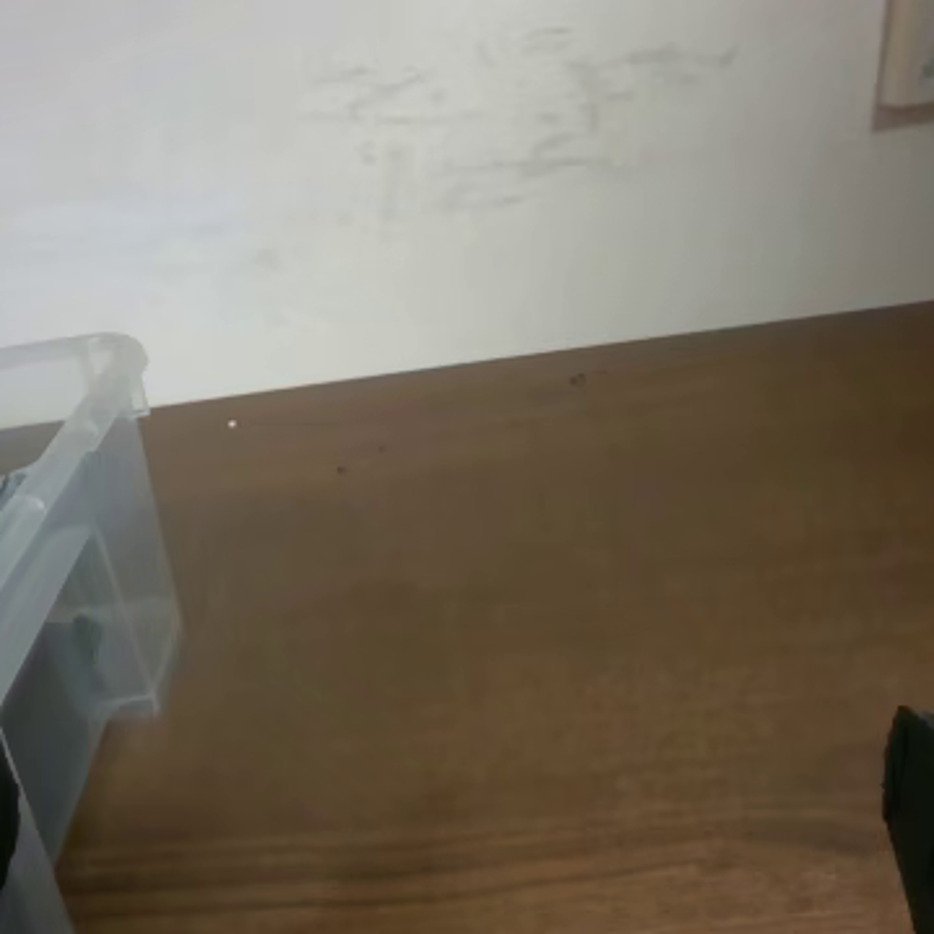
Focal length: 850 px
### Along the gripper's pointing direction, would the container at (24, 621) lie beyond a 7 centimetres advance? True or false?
true

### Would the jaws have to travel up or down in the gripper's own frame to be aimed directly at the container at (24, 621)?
down

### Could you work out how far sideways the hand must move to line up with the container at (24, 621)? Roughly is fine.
4 inches left

